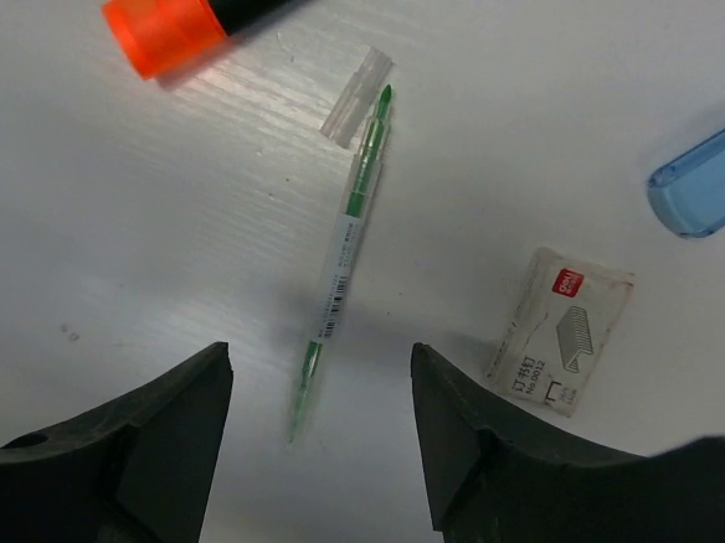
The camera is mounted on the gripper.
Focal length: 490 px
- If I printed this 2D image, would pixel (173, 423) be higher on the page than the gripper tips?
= nope
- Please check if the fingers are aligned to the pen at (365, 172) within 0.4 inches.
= nope
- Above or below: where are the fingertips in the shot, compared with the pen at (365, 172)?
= below
